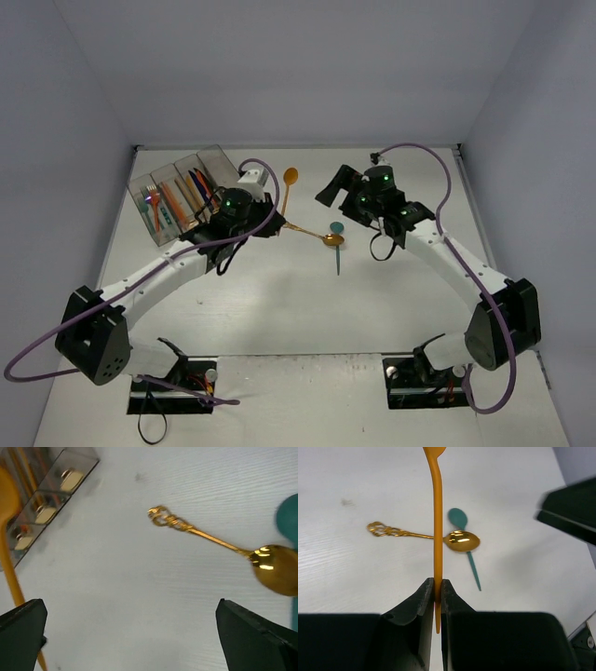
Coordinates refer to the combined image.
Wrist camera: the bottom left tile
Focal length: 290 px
How far must I translate sideways so my jaws align with the gold spoon near (279,569) in meters? Use signs: + is right. 0.133
depth from camera for the gold spoon near (279,569)
Answer in meters. 0.257
